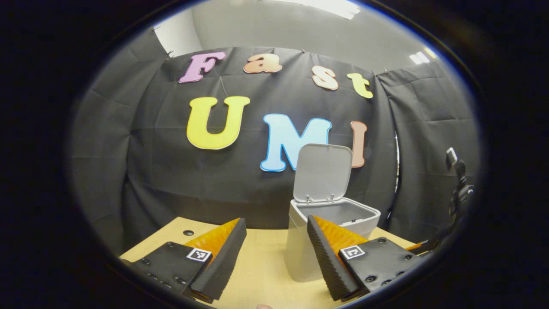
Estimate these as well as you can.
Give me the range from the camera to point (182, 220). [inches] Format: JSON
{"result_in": 23.9}
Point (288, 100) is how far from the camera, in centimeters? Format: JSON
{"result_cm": 74.4}
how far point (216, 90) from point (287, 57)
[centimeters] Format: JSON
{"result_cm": 61.1}
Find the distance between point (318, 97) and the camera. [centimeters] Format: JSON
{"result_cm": 77.8}
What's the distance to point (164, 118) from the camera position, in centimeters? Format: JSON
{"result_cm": 63.3}
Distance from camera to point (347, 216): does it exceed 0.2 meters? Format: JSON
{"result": true}
